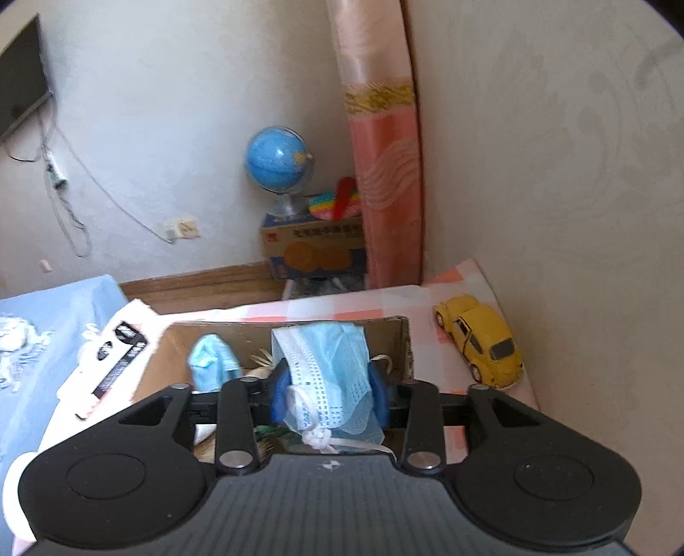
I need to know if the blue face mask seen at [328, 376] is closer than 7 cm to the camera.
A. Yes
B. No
B
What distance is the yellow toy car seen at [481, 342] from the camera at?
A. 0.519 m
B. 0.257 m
B
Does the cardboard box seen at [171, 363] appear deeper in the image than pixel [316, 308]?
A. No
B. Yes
A
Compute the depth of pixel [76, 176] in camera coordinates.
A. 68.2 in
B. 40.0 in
B
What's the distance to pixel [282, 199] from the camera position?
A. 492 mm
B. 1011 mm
B
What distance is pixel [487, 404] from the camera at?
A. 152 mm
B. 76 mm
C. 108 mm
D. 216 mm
B
